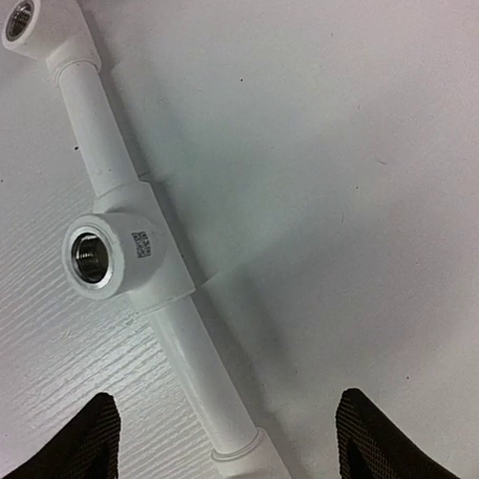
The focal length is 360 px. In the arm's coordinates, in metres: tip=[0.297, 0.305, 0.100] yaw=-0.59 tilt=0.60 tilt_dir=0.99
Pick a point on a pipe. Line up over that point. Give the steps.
Pipe: pixel (194, 363)
Going straight down, the gripper lands at: (232, 345)
Error right in the image ≈ -0.021 m
Error up in the image ≈ -0.005 m
Image right, in the arm's axes = (cos(yaw), sin(yaw)) = (cos(-0.59), sin(-0.59)) = (0.831, -0.556)
Image up, in the arm's axes = (-sin(yaw), cos(yaw)) = (0.556, 0.831)
Move = error right * image right + error up * image up = -0.021 * (0.831, -0.556) + (-0.005) * (0.556, 0.831) = (-0.020, 0.008) m
Goal = tip + move = (0.297, 0.305) + (-0.020, 0.008) = (0.277, 0.313) m
Length of the move = sqrt((-0.020)^2 + 0.008^2) = 0.022 m
Lined up already (within 0.02 m)? 0.022 >= 0.02, so no
